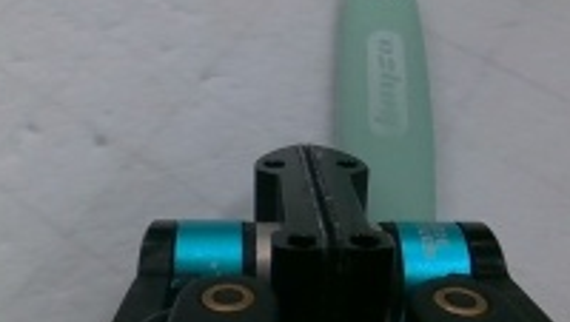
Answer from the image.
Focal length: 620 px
Measured from the camera, is the handle at pixel <383, 69> farther than the spot at <383, 215>? Return a boolean. true
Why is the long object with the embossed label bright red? It's pale green, not red.
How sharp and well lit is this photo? Rather blurry, with dim, soft lighting.
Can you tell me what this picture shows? A black gripper with bright blue metallic parts is in front of a long, pale green object lying on a whitish surface.
